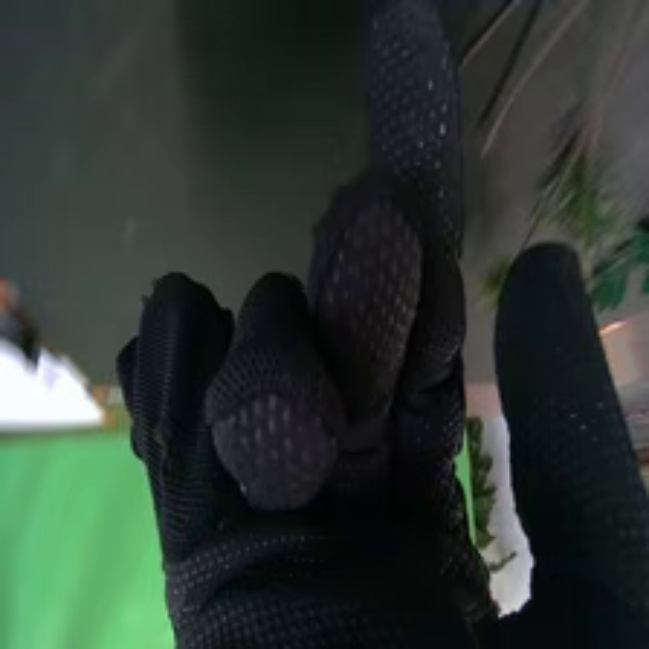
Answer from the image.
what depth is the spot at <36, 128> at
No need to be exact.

Roughly 4 in

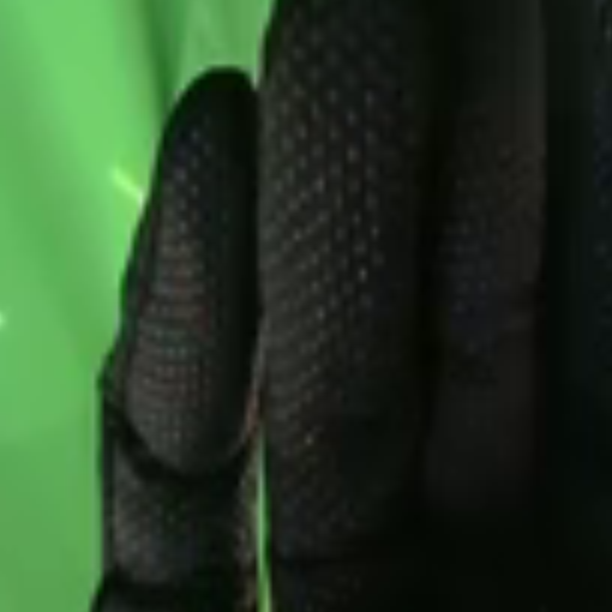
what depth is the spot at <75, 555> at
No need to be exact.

Roughly 53 in

